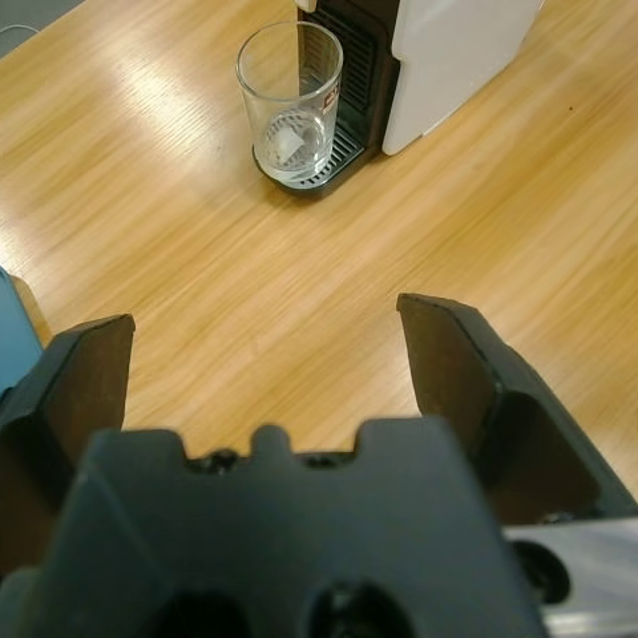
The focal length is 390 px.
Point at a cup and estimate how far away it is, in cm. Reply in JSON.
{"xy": [289, 60], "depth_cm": 29.7}
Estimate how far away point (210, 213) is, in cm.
36.4
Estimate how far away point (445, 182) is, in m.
0.350
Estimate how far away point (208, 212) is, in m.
0.365
